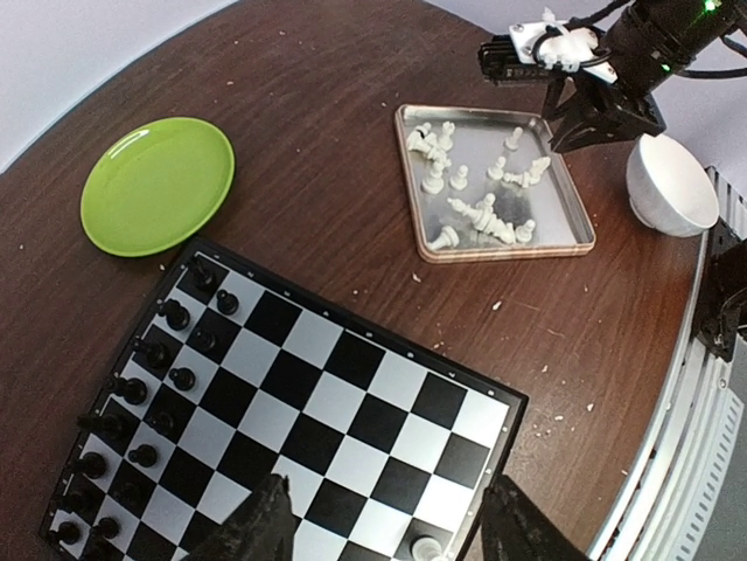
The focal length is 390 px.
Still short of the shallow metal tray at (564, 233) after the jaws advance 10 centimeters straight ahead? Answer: yes
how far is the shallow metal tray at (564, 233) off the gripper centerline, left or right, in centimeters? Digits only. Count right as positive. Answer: 16.5
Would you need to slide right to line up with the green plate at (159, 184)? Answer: no
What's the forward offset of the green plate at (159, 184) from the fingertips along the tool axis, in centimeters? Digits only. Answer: 25.3
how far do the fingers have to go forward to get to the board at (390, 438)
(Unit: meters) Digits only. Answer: 0.121
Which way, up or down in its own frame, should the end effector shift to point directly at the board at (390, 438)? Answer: down
